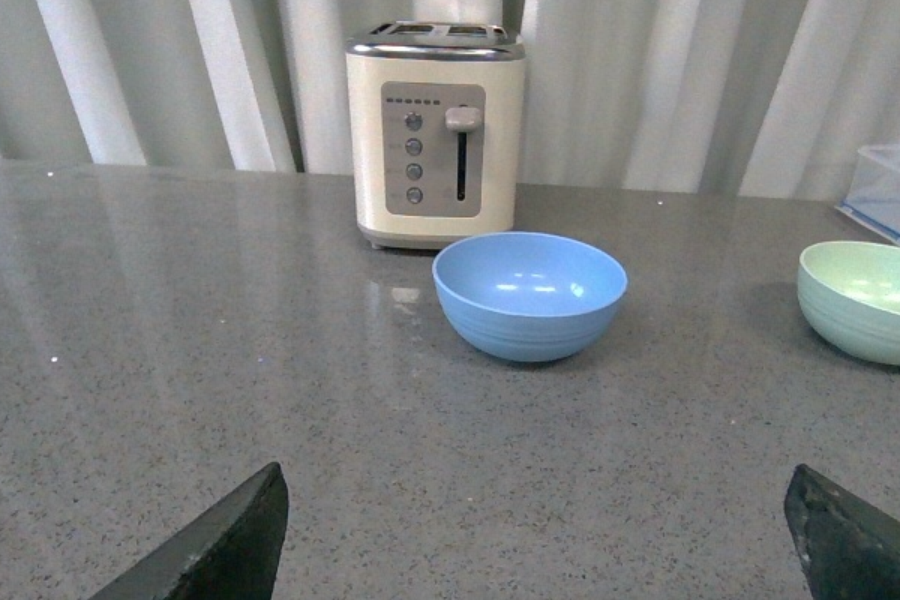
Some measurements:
For the green bowl located at (890,320), the stationary target, which direction must the cream toaster located at (437,89) be moved horizontally in the image?
[1] right
[2] left

1

Would the fingertips overshoot the level of the green bowl located at (890,320) were the gripper moved 40 cm forward along its axis?
[1] No
[2] Yes

2

Can you tell me whether moving the gripper 30 cm forward would leave its fingertips short of the cream toaster located at (437,89)?
[1] Yes
[2] No

1

